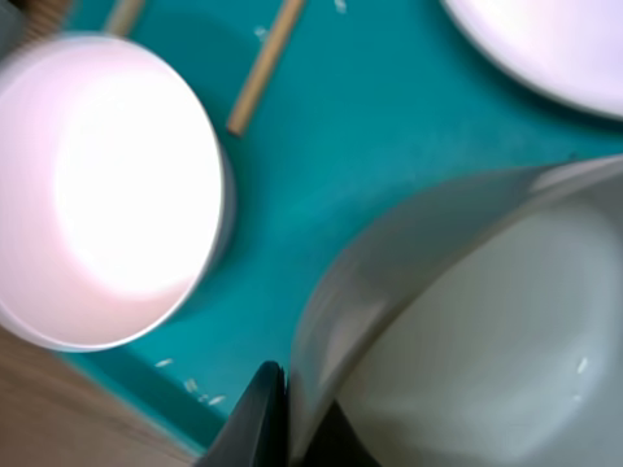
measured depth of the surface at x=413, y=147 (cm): 18
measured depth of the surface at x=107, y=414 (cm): 21
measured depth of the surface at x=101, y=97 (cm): 17
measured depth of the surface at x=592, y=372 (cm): 12
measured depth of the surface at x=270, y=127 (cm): 19
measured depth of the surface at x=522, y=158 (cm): 17
